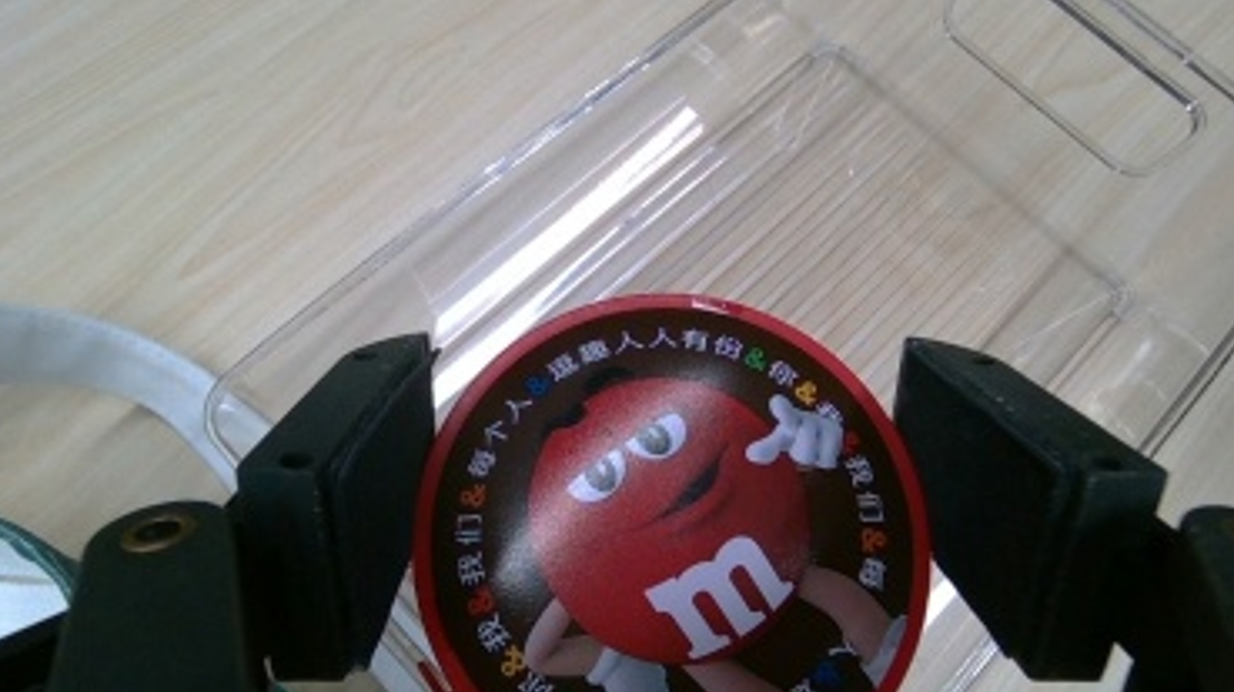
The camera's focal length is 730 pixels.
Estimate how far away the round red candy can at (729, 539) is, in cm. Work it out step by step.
Actual size: about 5.4 cm
Opposite edges: (419, 539), (924, 539)
Apparent size = 924 - 419 = 505 px
Depth = focal length * actual size / apparent size = 730 * 5.4 / 505 = 7.8 cm
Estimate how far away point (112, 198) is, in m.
0.256
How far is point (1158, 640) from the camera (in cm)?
6.7
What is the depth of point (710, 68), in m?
0.284
